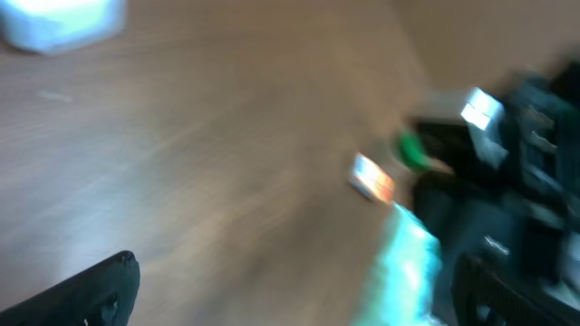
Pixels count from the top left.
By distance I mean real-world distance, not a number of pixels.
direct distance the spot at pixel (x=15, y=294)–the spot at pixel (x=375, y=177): 47.7 cm.
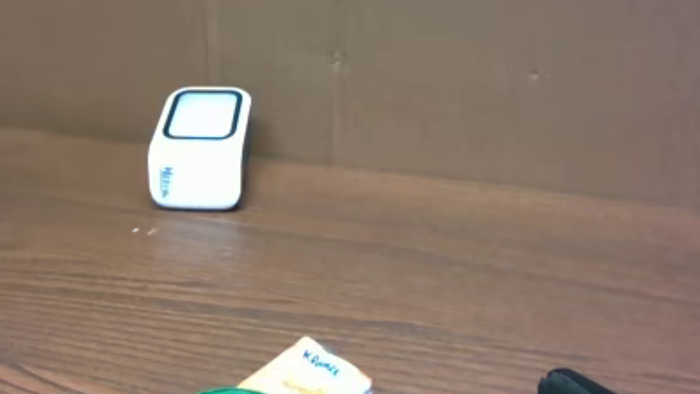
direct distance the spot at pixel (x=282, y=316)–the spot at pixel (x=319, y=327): 2.8 cm.
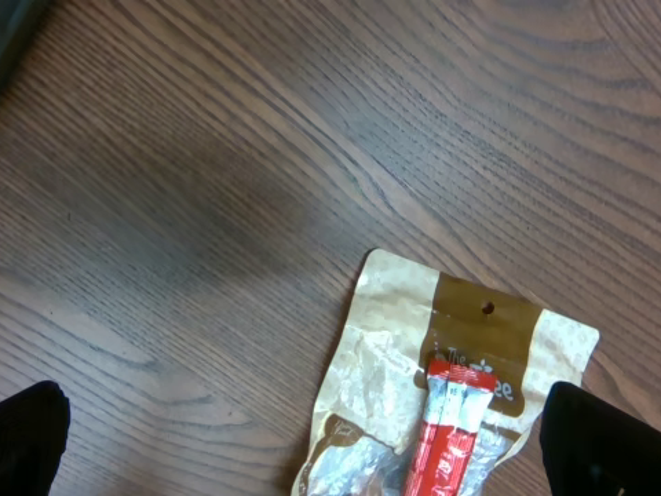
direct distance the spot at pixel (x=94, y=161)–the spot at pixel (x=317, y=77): 11.8 cm.
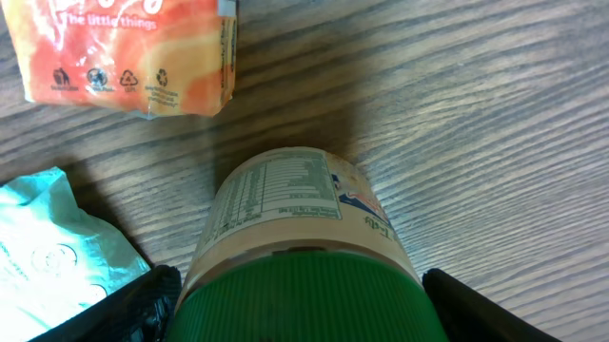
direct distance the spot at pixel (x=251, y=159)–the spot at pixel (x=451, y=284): 7.7 cm.
